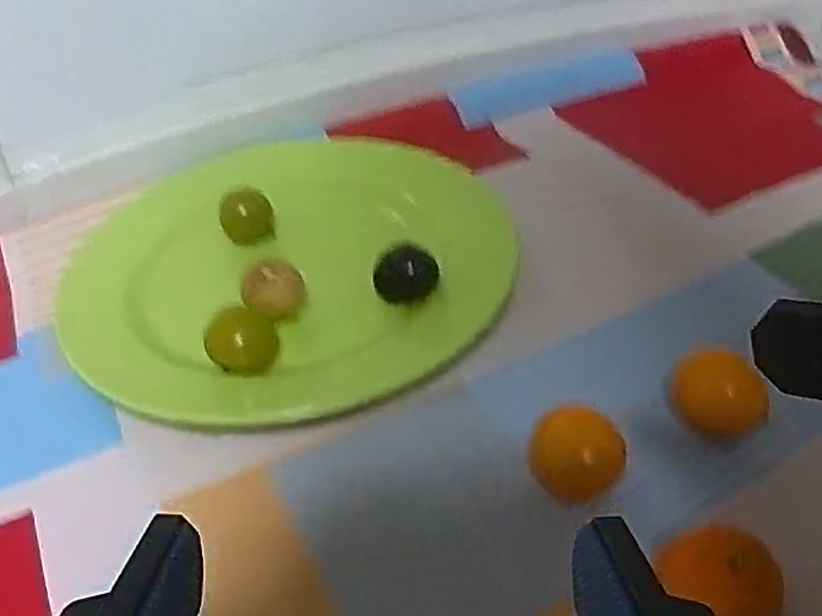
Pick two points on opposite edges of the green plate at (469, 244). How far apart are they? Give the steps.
Actual span ≈ 21.5 cm
Edge pixels: (60, 353), (511, 215)
Span in the image = √((511 − 60)² + (353 − 215)²) = 472 px
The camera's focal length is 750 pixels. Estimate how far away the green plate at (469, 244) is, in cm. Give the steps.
Distance from the camera = focal length × actual span ÷ span in the image = 750 × 21.5 ÷ 472 = 34.2 cm
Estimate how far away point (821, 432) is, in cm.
25.6
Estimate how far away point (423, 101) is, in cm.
46.4
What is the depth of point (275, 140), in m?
0.440
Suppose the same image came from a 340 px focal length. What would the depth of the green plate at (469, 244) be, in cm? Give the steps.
Distance from the camera = focal length × actual span ÷ span in the image = 340 × 21.5 ÷ 472 = 15.5 cm
